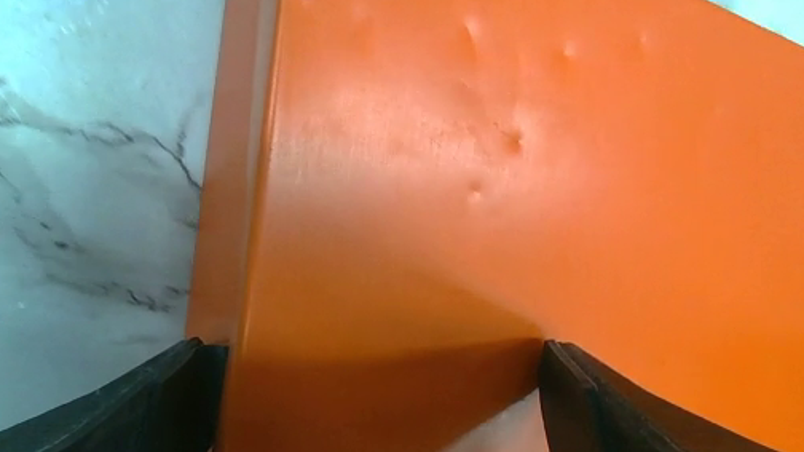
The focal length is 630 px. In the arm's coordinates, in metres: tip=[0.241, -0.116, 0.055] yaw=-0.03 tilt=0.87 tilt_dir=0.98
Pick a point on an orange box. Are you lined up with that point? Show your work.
Orange box: at (532, 206)
Where the gripper would land, going straight down: (380, 357)
Offset right in the picture ≈ 0.029 m
Offset up in the picture ≈ 0.035 m
Picture right, in the arm's axes = (cos(yaw), sin(yaw)) = (cos(-0.03), sin(-0.03)) = (1.000, -0.030)
Picture up, in the arm's axes = (-sin(yaw), cos(yaw)) = (0.030, 1.000)
Move = offset right × picture right + offset up × picture up = 0.029 × (1.000, -0.030) + 0.035 × (0.030, 1.000) = (0.030, 0.034) m
Target = tip + move = (0.241, -0.116) + (0.030, 0.034) = (0.271, -0.082) m
Distance to move = √(0.030² + 0.034²) = 0.045 m
Lined up (within 0.02 m)? 0.045 ≥ 0.02, so no
